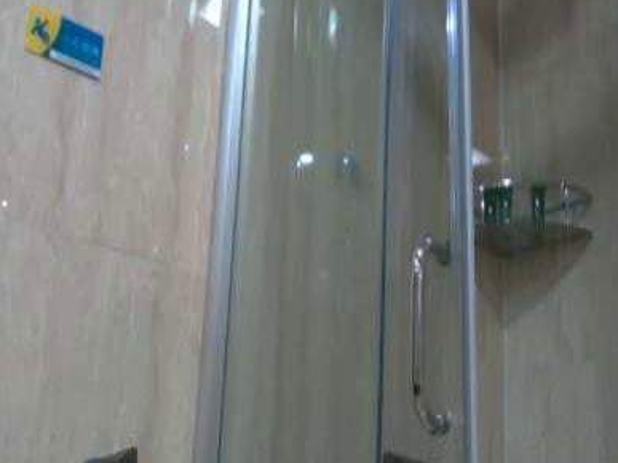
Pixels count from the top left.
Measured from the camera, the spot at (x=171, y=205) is 35 in away.
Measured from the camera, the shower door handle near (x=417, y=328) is 22 in away.
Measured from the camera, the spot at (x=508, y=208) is 53 in away.
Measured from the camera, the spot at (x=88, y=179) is 31 in away.
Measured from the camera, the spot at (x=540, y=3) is 60 in away.
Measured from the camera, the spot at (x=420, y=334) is 22 in away.
